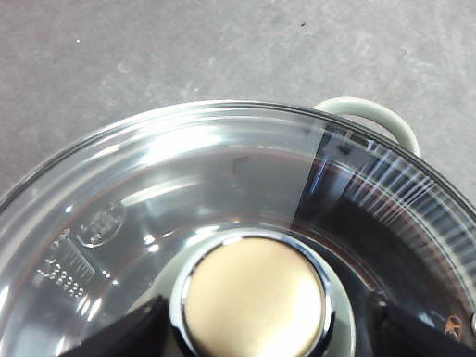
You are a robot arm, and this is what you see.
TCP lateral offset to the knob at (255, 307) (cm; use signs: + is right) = -0.3
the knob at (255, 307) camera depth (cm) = 11.9
